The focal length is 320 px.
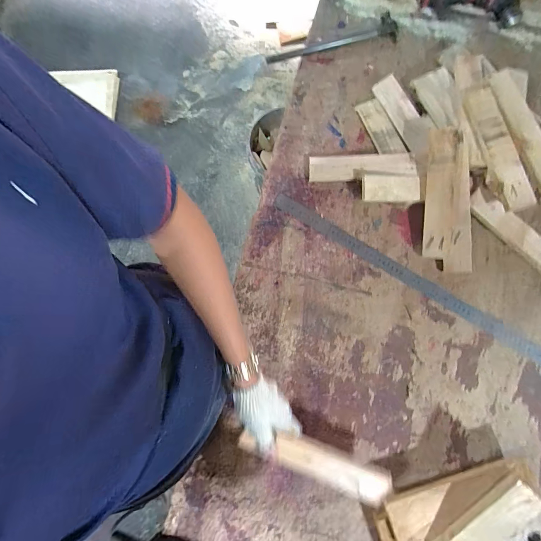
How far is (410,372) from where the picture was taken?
1.898ft

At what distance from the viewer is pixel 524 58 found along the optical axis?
2.184 ft

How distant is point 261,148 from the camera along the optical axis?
1.203m

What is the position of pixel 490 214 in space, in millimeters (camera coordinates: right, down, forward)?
(410, -103, 593)

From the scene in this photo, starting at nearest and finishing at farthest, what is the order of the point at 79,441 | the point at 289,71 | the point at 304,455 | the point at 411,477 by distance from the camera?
the point at 79,441 < the point at 304,455 < the point at 411,477 < the point at 289,71

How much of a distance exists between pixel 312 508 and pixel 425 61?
0.897 metres

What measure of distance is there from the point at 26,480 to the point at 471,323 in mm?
656

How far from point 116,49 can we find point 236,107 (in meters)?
0.803

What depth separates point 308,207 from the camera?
65.4 centimetres

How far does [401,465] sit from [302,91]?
2.482 feet

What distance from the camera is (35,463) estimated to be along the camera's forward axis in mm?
192

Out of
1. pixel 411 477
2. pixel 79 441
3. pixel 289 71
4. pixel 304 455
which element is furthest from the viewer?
pixel 289 71

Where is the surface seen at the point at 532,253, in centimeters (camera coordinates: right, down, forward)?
(48.8, -3.1, 58.9)

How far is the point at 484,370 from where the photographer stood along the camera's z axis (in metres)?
0.569

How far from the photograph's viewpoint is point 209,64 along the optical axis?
1.545 metres

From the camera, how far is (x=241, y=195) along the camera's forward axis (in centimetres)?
142.8

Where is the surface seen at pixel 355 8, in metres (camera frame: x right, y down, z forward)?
(0.190, -0.583, 0.726)

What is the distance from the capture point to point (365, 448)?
1.821ft

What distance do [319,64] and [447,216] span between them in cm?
42.2

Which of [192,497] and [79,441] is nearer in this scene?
[79,441]

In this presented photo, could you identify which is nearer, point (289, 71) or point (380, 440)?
point (380, 440)

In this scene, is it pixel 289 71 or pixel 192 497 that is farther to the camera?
pixel 289 71

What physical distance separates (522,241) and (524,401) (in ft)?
0.950
